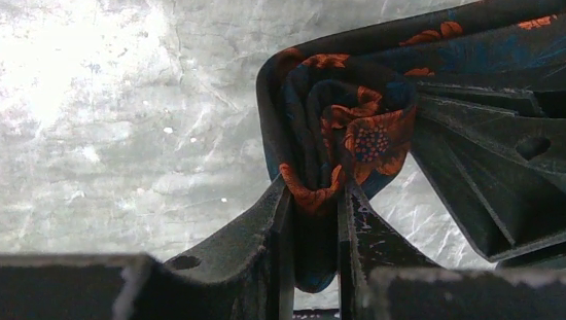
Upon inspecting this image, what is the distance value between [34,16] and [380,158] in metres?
0.13

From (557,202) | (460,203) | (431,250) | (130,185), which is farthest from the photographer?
(431,250)

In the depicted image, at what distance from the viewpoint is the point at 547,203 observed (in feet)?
0.44

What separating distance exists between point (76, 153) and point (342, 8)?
12.7 cm

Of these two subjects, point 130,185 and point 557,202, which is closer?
point 557,202

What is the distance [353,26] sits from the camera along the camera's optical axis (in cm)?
17.7

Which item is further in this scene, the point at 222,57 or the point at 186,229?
the point at 186,229

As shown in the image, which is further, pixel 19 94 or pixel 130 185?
pixel 130 185

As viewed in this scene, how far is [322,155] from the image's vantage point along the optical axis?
0.441 feet

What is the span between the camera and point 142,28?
0.17 metres

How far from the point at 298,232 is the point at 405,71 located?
87 mm

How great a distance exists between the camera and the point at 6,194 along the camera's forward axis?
0.682 ft

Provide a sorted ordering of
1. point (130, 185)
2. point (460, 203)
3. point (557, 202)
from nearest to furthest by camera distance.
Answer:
point (557, 202), point (460, 203), point (130, 185)

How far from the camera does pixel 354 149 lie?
0.14 meters

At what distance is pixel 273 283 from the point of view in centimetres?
8.2

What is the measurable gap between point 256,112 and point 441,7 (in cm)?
9.1

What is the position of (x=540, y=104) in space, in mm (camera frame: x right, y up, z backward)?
(83, 18, -132)

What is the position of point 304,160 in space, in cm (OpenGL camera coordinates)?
(0.7, 0.0, -13.4)

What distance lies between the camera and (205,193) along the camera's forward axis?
21.7 cm

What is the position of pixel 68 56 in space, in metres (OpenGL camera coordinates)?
(-0.080, 0.040, -0.176)

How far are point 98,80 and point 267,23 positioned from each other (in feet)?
0.23

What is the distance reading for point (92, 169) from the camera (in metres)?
0.20

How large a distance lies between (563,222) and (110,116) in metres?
0.17
